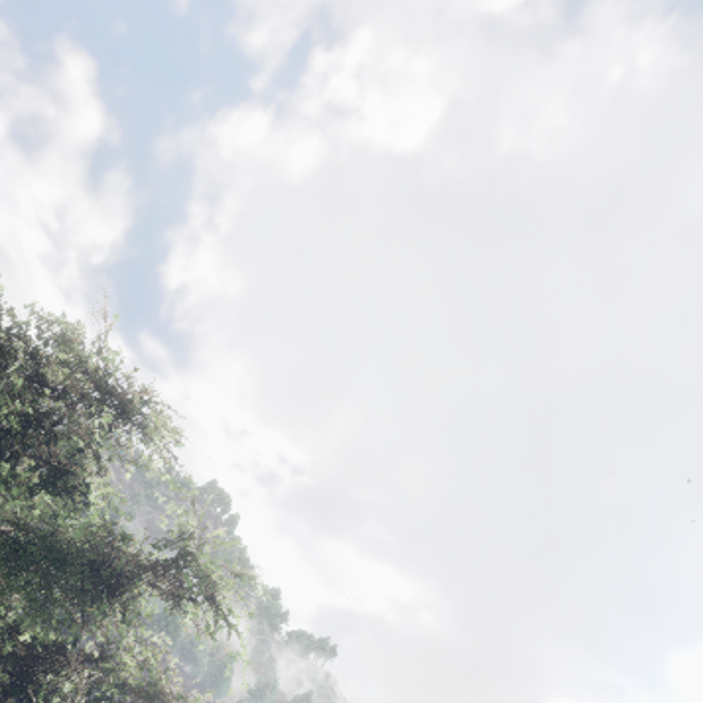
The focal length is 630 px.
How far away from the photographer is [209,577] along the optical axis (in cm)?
546

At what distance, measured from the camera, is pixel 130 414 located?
6.02 metres

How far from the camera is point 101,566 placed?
509 cm

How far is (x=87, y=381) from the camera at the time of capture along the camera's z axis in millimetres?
5857

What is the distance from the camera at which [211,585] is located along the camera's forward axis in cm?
536

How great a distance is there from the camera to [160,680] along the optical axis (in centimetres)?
674

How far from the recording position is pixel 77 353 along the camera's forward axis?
19.3ft

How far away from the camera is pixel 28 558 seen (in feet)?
16.6
